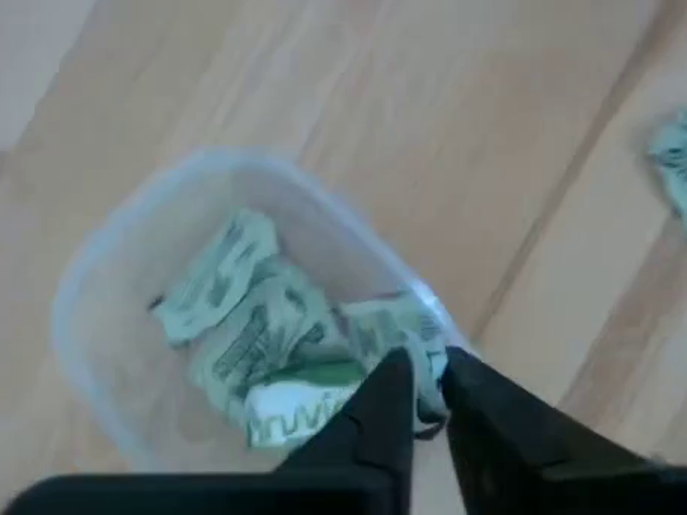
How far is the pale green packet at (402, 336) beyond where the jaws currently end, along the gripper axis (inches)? about 1.3 inches
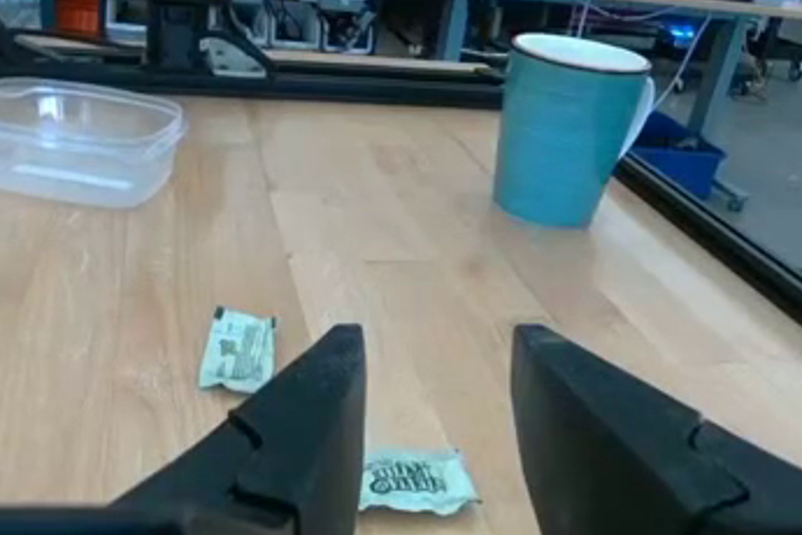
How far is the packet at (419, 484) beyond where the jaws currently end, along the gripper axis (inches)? about 5.8 inches
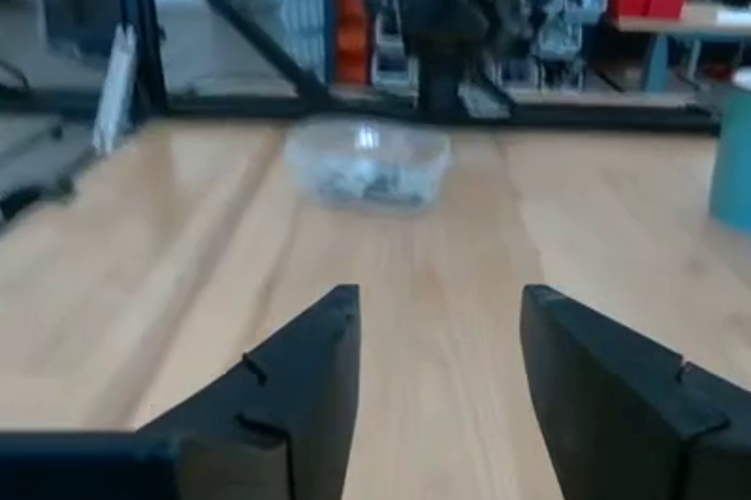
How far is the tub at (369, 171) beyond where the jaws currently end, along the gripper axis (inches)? about 15.9 inches
